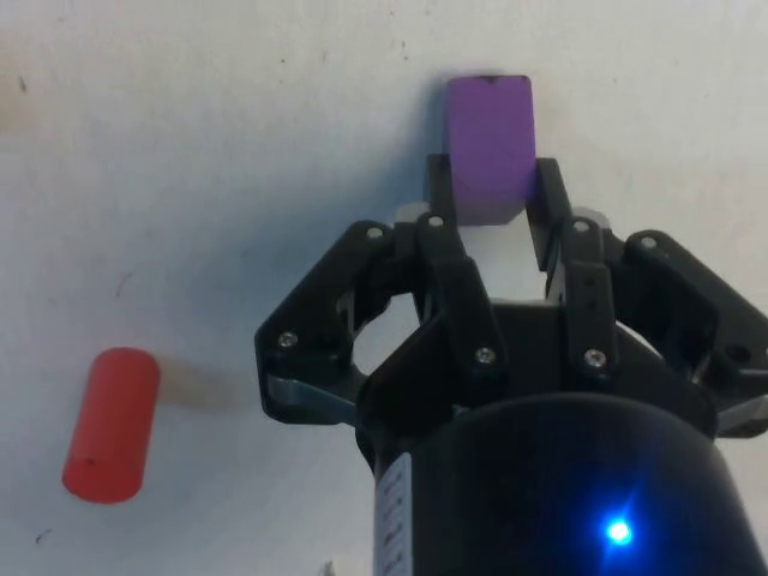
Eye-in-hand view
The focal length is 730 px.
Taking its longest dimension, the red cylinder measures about 2.6 inches.
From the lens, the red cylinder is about 10.9 inches away.
